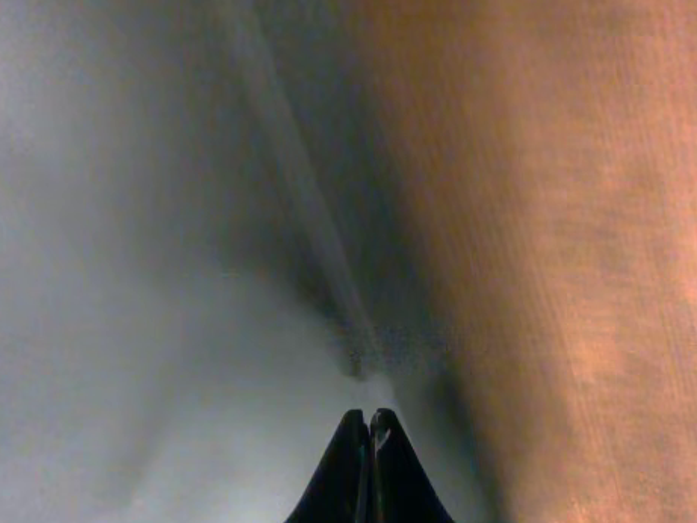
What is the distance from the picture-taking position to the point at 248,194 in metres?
0.099

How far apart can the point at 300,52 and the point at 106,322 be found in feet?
0.216

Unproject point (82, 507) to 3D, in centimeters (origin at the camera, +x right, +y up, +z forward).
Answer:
(-5.7, -5.3, 10.8)

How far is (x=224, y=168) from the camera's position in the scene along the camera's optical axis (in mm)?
98

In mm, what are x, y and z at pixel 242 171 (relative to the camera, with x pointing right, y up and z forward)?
(-21, 18, 98)

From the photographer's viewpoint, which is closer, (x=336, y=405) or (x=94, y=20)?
(x=94, y=20)

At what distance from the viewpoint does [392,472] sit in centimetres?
6.8

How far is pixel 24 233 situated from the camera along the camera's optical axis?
0.095 meters

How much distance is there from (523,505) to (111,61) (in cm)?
13.8

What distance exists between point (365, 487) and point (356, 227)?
0.051m

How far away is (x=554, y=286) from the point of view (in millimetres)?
113

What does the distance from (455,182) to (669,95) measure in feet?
0.177

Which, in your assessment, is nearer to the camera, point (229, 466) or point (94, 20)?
point (94, 20)

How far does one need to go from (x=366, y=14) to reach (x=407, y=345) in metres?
0.070

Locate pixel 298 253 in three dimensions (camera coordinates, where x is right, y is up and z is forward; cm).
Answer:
(-1.0, 0.2, 10.3)

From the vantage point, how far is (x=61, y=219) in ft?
0.314

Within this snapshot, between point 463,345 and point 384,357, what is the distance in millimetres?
19

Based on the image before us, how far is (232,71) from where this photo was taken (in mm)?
94

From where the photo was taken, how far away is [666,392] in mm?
124

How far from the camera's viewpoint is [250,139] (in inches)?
3.82
